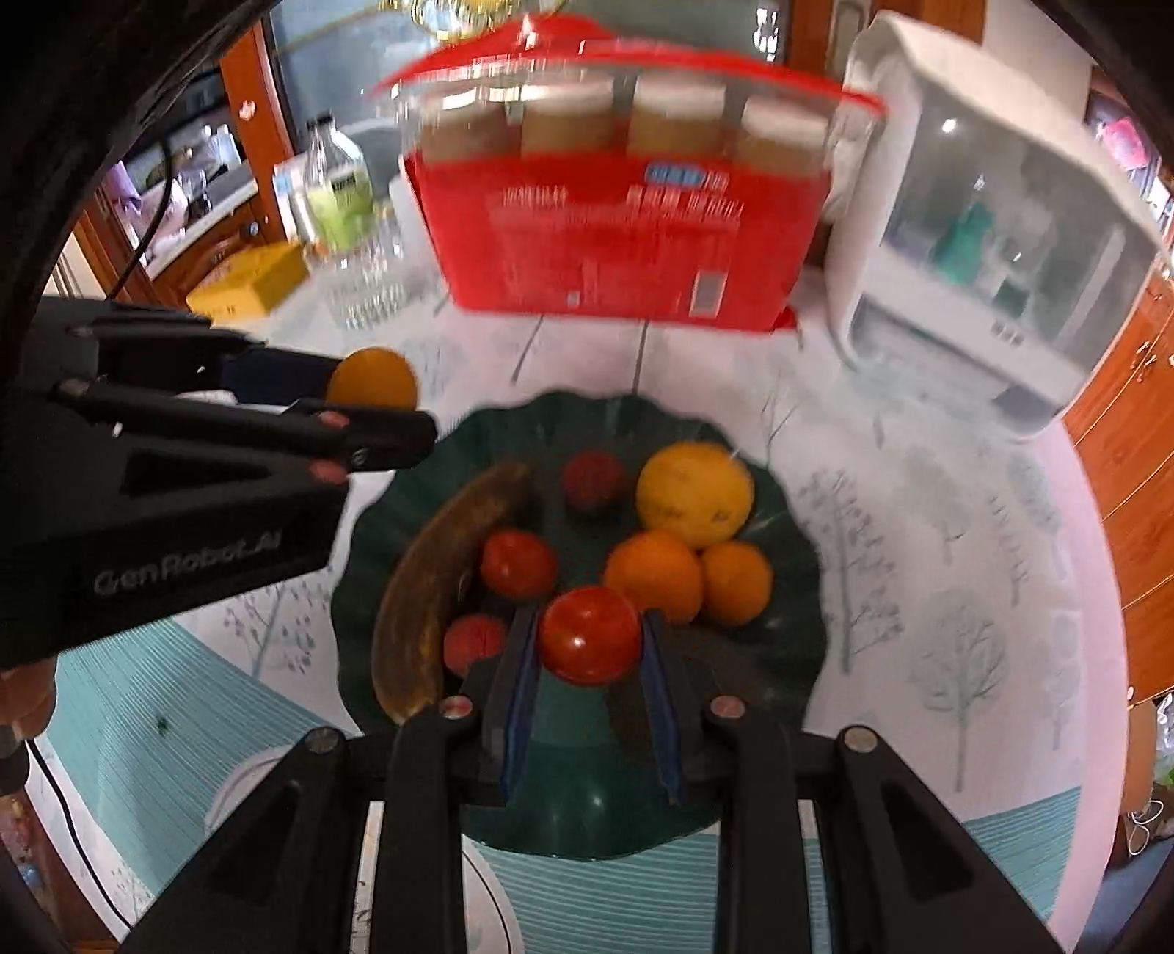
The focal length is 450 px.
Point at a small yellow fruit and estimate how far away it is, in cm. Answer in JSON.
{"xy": [695, 492], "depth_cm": 19.2}
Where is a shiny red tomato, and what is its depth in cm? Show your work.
Position in the image: (588, 634)
Endpoints: (538, 638), (640, 634)
Span in the image = √((640 - 538)² + (638 - 634)²) = 102 px
Physical span ≈ 2.5 cm
Distance = focal length × physical span / span in the image = 450 × 2.5 / 102 = 11.0 cm
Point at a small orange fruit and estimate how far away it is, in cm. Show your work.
Position in the image: (650, 568)
Endpoints: (611, 553), (703, 590)
Span in the image = √((703 - 611)² + (590 - 553)²) = 99 px
Physical span ≈ 4.2 cm
Distance = focal length × physical span / span in the image = 450 × 4.2 / 99 = 19.1 cm
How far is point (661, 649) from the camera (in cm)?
9.7
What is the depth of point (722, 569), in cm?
18.7
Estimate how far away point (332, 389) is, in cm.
12.3
